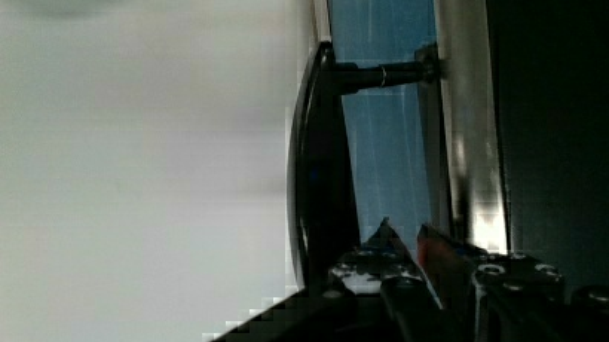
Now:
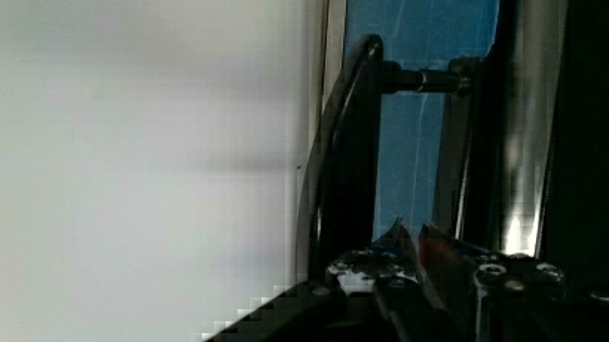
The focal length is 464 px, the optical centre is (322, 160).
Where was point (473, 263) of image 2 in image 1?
on the gripper
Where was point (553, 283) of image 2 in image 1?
on the gripper
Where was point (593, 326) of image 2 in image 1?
on the gripper
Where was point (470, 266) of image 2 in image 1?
on the gripper
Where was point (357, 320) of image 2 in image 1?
on the gripper
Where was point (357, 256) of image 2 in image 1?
on the gripper
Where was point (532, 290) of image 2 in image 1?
on the gripper
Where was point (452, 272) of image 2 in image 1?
on the gripper
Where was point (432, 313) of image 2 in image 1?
on the gripper
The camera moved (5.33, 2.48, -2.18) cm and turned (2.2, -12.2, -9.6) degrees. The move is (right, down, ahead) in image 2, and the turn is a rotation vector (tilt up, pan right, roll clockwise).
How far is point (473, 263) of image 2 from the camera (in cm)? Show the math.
In image 1: it moves with the camera, so can't triangulate
Depth by eye ≈ 14.0 cm
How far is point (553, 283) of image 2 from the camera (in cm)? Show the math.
In image 1: it moves with the camera, so can't triangulate
Depth by eye ≈ 11.9 cm
